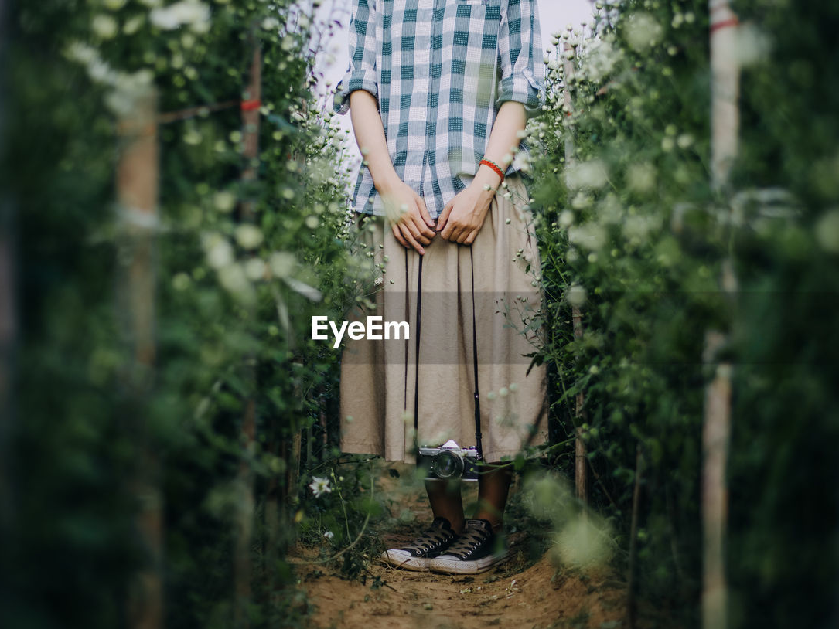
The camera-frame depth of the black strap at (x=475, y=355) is 188 centimetres.
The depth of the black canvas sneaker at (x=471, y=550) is 185 centimetres.
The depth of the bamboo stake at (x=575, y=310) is 166 centimetres.
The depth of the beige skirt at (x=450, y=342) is 187 centimetres.
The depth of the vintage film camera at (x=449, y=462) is 187 centimetres.
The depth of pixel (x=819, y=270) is 91 centimetres.
